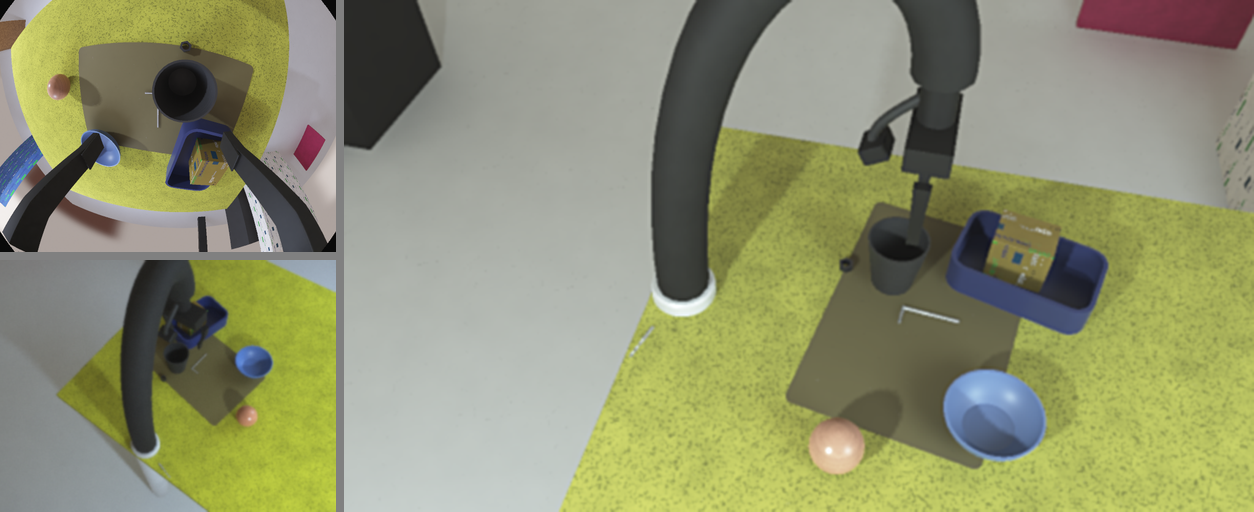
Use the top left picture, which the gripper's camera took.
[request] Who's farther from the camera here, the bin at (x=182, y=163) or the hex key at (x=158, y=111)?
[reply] The bin.
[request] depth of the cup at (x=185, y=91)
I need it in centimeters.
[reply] 23.6 cm.
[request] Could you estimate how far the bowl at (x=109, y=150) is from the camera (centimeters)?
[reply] 33.4 cm.
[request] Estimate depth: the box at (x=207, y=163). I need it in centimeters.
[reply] 22.6 cm.
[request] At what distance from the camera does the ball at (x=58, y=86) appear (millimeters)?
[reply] 192 mm.
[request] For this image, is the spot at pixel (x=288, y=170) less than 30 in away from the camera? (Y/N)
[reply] N.
